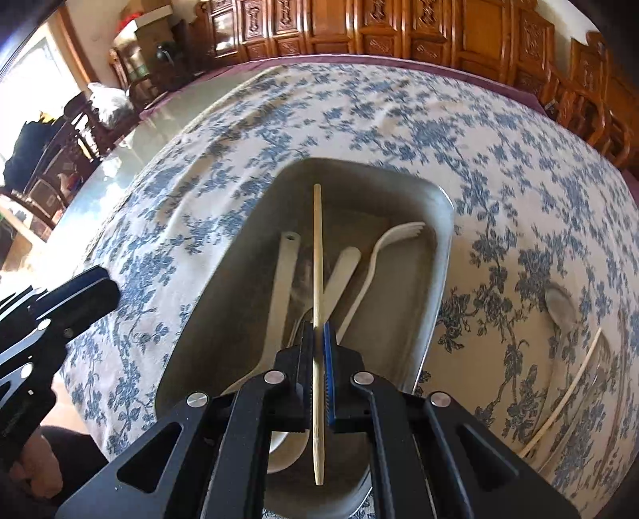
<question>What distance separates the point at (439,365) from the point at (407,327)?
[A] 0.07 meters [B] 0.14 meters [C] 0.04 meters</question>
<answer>C</answer>
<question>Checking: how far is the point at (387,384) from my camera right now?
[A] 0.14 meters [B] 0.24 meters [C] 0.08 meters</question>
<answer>C</answer>
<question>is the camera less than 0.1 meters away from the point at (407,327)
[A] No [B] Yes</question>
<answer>A</answer>
